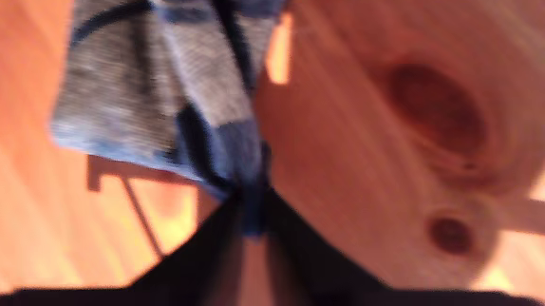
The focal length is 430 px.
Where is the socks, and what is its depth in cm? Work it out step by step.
Pixel: (128, 71)
Edge pixels: (73, 16), (267, 48)
Size in pixels = sqrt((267 - 73)^2 + (48 - 16)^2) = 197 px
Real size ≈ 6.5 cm
Depth = focal length * real size / size in pixels = 430 * 6.5 / 197 = 14.2 cm
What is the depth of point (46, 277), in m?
0.189
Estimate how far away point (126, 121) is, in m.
0.138
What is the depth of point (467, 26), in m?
0.132
